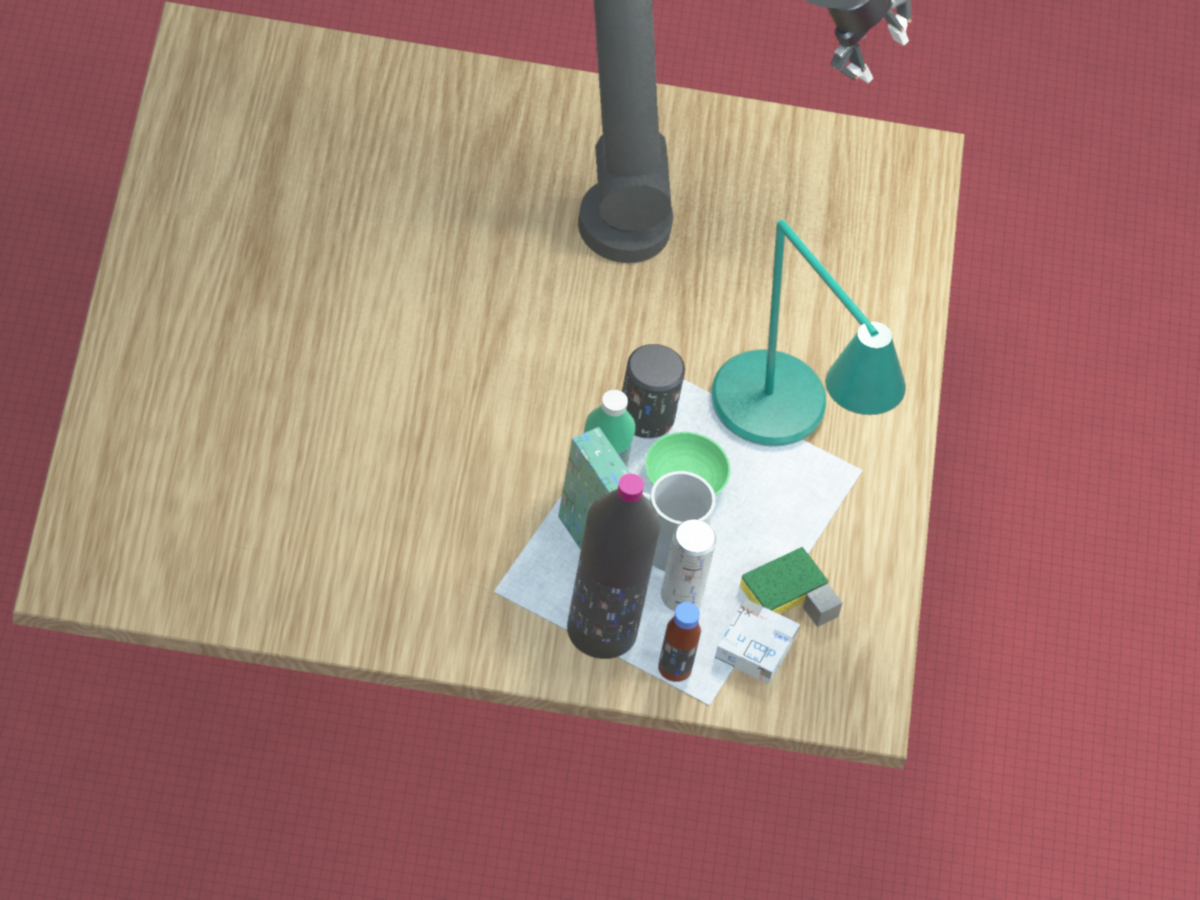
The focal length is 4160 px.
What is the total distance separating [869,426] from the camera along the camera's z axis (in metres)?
5.330

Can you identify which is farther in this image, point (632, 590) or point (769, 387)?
point (769, 387)

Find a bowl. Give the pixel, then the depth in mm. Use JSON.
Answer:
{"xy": [689, 459], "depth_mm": 5261}

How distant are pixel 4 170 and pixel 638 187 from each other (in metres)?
1.289

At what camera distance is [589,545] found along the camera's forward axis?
16.132ft

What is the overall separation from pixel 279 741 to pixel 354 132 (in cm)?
84.3

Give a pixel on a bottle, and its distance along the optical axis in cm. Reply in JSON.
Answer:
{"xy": [613, 571], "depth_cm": 492.3}

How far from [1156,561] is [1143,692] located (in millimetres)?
229

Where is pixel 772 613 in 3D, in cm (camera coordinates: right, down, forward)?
(21.2, 20.1, 510.8)

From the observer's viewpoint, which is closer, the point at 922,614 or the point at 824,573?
the point at 824,573

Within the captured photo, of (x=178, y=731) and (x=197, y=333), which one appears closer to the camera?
(x=197, y=333)

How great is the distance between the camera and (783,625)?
5.100 metres

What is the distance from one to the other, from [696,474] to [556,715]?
2.086 ft

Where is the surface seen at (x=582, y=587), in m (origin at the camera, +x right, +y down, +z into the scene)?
(-0.021, 0.165, 4.986)

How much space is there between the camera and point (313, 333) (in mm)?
5319

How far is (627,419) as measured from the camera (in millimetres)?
5112

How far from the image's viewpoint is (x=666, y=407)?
522.6 cm

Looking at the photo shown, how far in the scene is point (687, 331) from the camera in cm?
538.7

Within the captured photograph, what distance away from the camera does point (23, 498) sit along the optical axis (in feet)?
19.256
